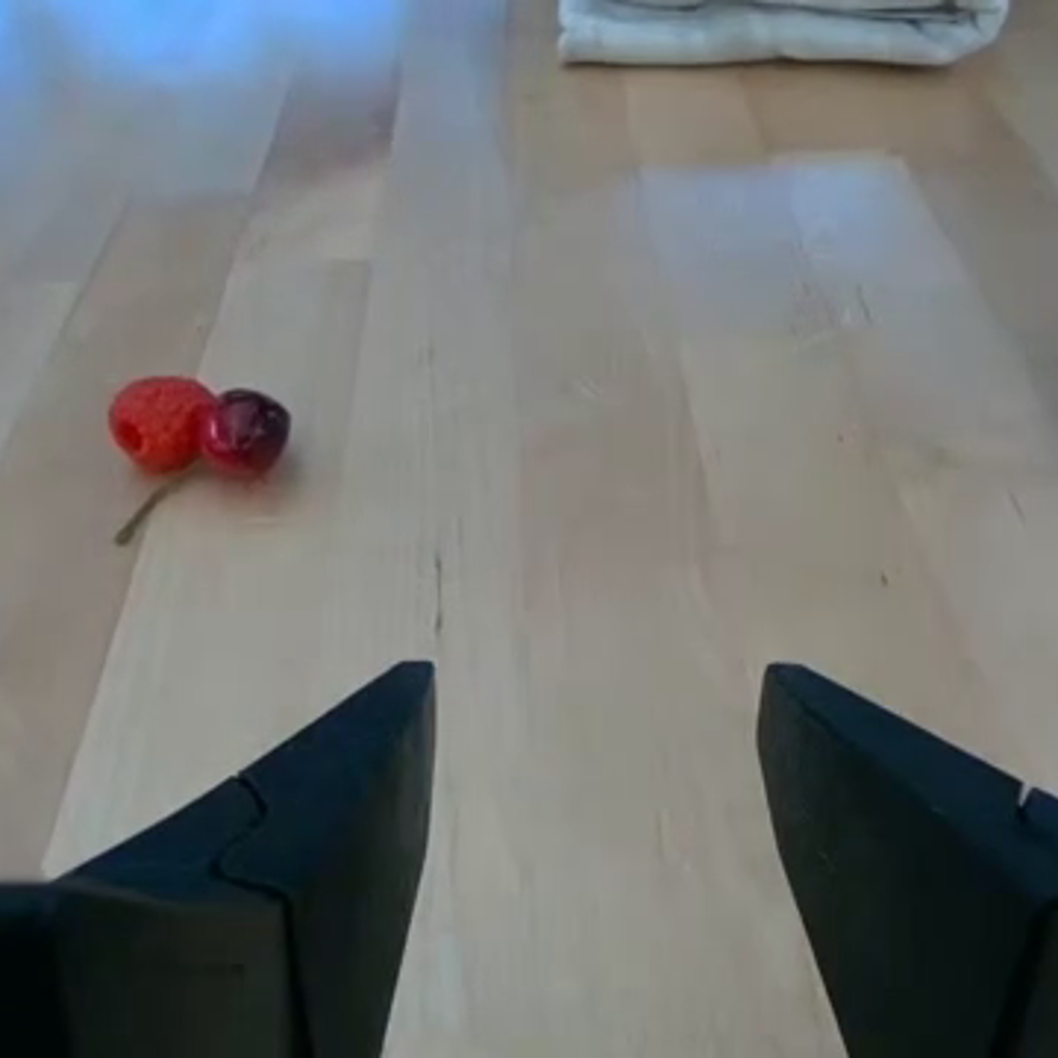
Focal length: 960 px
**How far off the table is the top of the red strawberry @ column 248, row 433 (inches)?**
Around 0.7 inches.

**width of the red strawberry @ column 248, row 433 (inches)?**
Around 0.8 inches.

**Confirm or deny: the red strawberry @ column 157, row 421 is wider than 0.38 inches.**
Yes.

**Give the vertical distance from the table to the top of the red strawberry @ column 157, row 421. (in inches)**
Around 0.7 inches.

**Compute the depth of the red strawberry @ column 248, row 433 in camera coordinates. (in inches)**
Around 9.2 inches.

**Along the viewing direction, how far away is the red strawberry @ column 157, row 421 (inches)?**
Around 9.4 inches.

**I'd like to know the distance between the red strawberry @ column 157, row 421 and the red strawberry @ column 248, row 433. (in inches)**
Around 1.0 inches.

